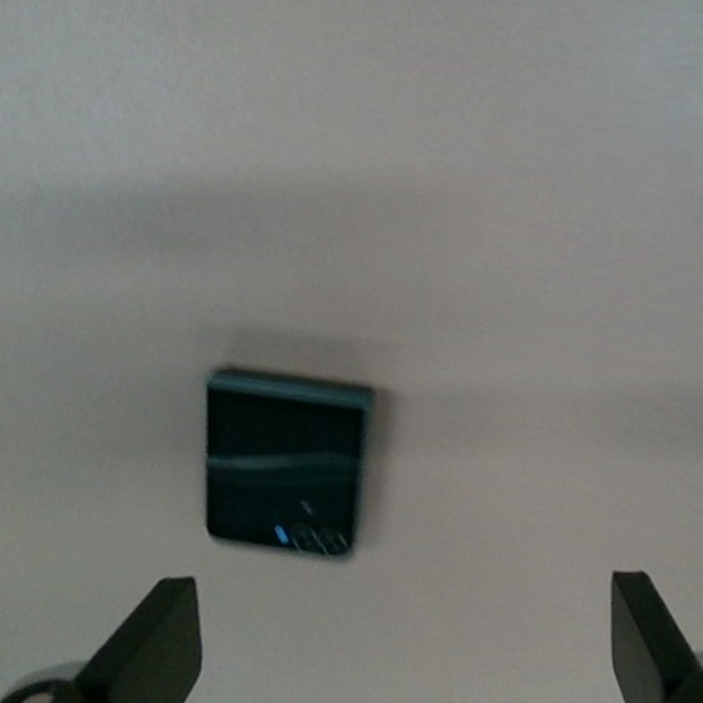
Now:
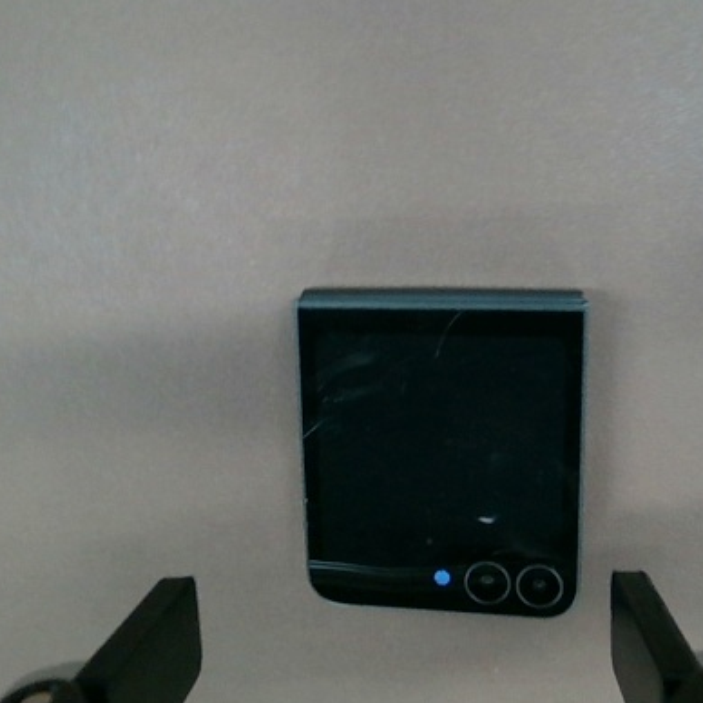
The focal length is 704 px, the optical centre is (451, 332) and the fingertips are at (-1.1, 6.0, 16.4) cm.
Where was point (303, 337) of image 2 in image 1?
[210, 403]
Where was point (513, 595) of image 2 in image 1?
[316, 543]
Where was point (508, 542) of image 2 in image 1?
[316, 517]
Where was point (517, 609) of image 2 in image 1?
[318, 551]
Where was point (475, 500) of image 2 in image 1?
[300, 495]
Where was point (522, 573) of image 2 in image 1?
[321, 532]
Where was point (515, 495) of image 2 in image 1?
[322, 494]
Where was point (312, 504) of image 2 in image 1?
[210, 493]
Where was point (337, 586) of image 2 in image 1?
[223, 534]
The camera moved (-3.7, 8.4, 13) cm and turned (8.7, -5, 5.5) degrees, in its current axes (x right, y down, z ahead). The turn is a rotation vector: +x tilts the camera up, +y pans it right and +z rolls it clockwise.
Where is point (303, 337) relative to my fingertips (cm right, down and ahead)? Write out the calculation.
Match in image 1: (210, 403)
Lens distortion: small
Corrected for the turn = (210, 403) rotated by (-8.7, 5, -5.5) degrees = (284, 530)
Shift in y = 530 − 337 = 193 px
Pixels from centre = 530 − 332 = 198 px
Depth = (focal length × move down − pixels from centre × move ahead) / shift = (704 × 8.4 − 198 × 13) / 193 = (5913.6 − 2574) / 193 = 3339.6 / 193 = 17.3 cm
Right of the camera = (x − centre x) × depth / focal length = (303 − 451) × 17.3 / 704 = -3.6 cm
Down from the camera = (y − centre y) × depth / focal length = (337 − 332) × 17.3 / 704 = 0.1 cm
Offset = (right, down, depth) − fingertips = (-3.6, 0.1, 17.3) − (-1.1, 6.0, 16.4) = (-2.5, -5.9, 0.9) cm
Between the fingers? no
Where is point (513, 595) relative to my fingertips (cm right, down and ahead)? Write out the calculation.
Match in image 1: (316, 543)
Lens distortion: small
Corrected for the turn = (316, 543) rotated by (-8.7, 5, -5.5) degrees = (400, 672)
Shift in x = 400 − 513 = -113 px
Pixels from centre = 400 − 451 = -51 px
Depth = (focal length × move right − pixels from centre × move ahead) / shift = (704 × (-3.7) − (-51) × 13) / (-113) = (-2604.8 − (-663)) / (-113) = -1941.8 / (-113) = 17.2 cm
Right of the camera = (x − centre x) × depth / focal length = (513 − 451) × 17.2 / 704 = 1.5 cm
Down from the camera = (y − centre y) × depth / focal length = (595 − 332) × 17.2 / 704 = 6.4 cm
Offset = (right, down, depth) − fingertips = (1.5, 6.4, 17.2) − (-1.1, 6.0, 16.4) = (2.6, 0.4, 0.8) cm
Between the fingers? maybe
